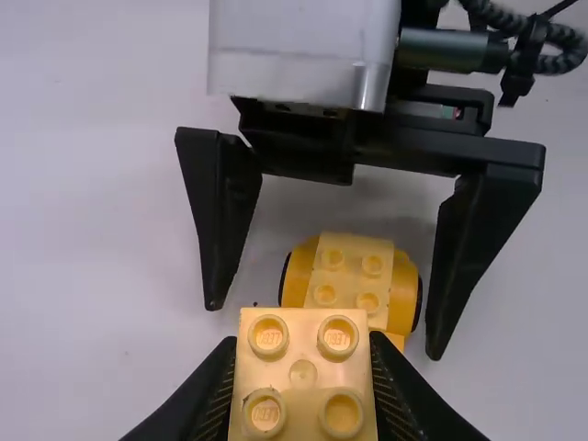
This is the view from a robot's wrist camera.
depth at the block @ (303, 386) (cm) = 8.0
